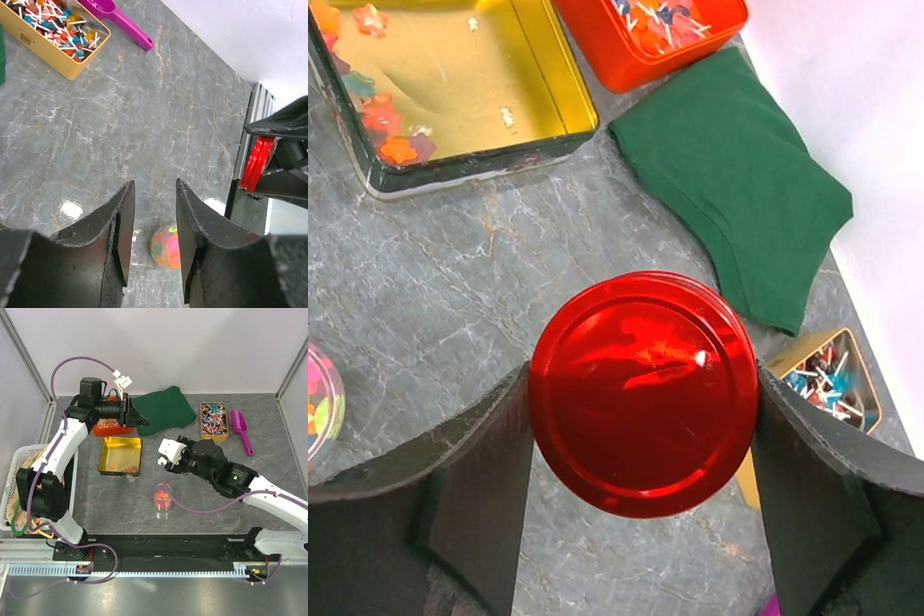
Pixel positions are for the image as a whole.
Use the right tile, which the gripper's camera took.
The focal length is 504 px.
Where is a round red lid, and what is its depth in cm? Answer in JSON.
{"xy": [643, 392], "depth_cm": 12.7}
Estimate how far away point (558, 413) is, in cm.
13.1
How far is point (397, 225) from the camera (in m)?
0.345
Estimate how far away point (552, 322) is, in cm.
12.9
